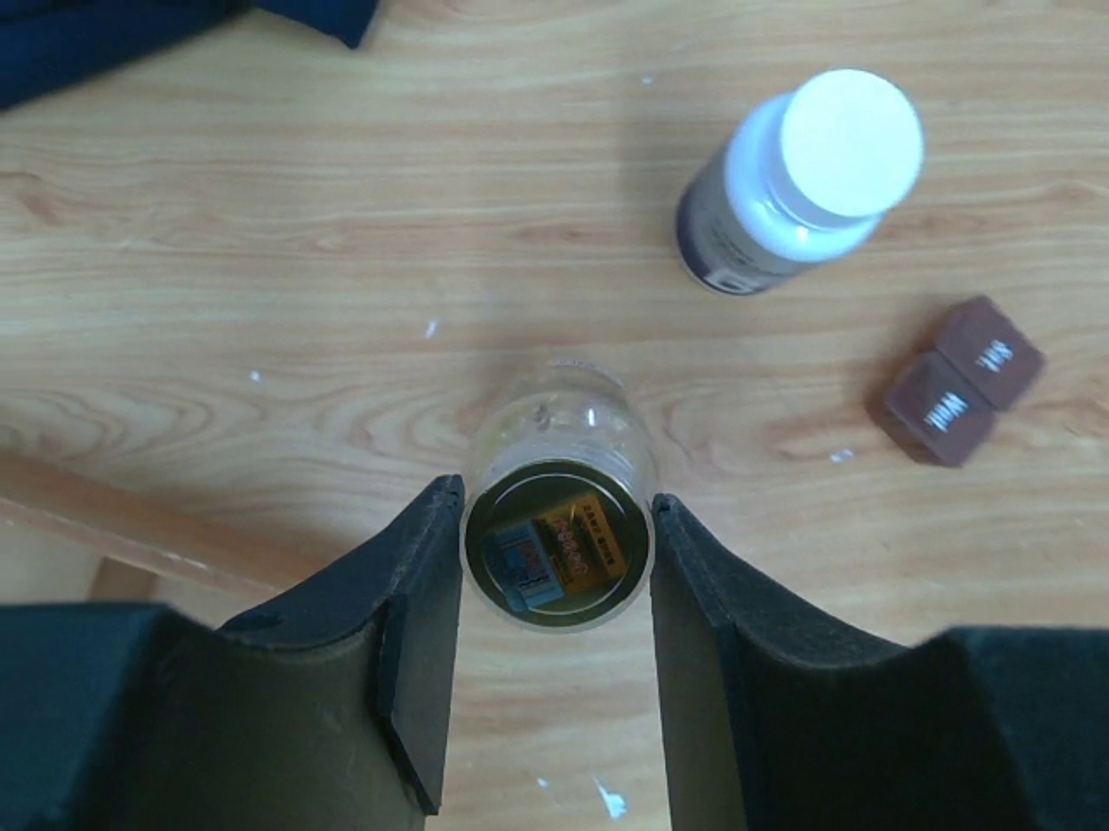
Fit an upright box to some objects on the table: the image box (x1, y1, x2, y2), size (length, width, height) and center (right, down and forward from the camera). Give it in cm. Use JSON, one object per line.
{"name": "white pill bottle", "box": [676, 69, 924, 296], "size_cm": [4.6, 4.5, 8.8], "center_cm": [6.9, -6.5, 21.6]}

